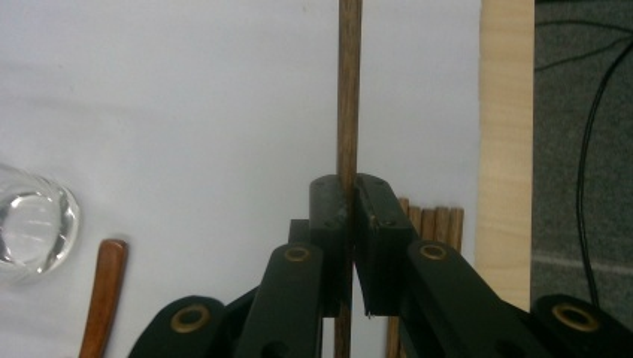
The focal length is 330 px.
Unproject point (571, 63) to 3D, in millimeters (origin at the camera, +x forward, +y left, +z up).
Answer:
(946, -748, 342)

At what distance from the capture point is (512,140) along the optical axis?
216 millimetres

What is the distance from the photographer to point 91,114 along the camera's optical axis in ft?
0.72

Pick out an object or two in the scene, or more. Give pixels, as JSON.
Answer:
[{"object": "thin brown wooden stick", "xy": [347, 90]}]

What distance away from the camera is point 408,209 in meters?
0.19

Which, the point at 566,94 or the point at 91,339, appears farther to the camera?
the point at 566,94

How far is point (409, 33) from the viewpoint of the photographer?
21.8 centimetres

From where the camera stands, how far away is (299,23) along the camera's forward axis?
0.22 metres

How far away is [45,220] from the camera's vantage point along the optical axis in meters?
0.20

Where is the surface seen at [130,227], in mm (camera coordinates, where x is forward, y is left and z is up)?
(201, 116, -30)

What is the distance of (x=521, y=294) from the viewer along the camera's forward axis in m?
0.20

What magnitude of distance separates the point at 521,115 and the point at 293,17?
0.560 ft

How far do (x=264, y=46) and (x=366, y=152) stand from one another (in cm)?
10.1

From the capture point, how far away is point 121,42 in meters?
0.23

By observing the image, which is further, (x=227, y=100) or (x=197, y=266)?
(x=227, y=100)

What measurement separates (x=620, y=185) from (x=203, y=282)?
1.11m

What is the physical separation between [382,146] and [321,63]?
70mm

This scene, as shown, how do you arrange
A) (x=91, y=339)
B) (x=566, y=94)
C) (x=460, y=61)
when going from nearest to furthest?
(x=91, y=339), (x=460, y=61), (x=566, y=94)
